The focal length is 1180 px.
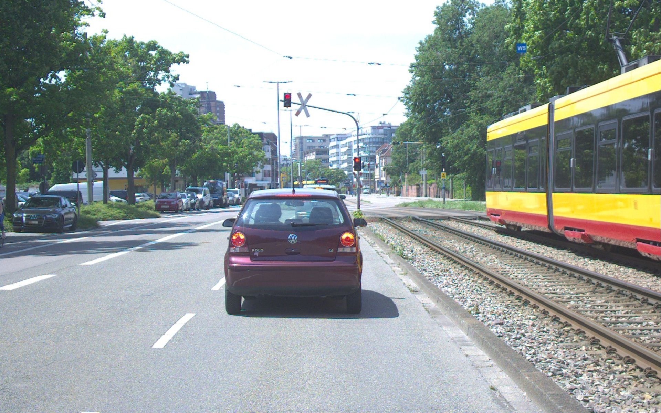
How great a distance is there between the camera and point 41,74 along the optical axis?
163 feet

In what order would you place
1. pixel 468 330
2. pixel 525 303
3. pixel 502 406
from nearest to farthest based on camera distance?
pixel 502 406, pixel 468 330, pixel 525 303

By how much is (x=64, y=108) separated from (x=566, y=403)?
43282 millimetres

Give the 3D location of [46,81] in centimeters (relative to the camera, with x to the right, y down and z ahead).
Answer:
(-1165, -496, 4884)

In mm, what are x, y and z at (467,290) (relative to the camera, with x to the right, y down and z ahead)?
(1941, 1231, 16500)

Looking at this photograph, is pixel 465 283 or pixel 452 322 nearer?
pixel 452 322

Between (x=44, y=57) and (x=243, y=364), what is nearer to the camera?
(x=243, y=364)

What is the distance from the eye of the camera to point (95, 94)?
50.4 metres

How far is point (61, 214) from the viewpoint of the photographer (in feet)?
150

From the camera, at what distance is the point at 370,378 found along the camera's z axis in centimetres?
941

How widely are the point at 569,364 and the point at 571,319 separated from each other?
3.34 m

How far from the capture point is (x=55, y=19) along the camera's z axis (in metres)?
42.0

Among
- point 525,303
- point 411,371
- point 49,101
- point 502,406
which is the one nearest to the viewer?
point 502,406

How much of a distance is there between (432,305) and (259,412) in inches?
283

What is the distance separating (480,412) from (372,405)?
0.76 meters

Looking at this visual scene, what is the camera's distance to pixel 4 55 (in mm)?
40824

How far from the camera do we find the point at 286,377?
30.5ft

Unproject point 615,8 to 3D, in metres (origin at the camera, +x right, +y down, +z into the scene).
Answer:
(11.75, -7.88, 48.29)

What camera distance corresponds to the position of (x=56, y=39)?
43334mm

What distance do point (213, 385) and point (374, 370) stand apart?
147 centimetres

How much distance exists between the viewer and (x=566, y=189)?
2676 centimetres

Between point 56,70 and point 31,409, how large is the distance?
36787 mm

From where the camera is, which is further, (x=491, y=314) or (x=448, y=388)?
(x=491, y=314)
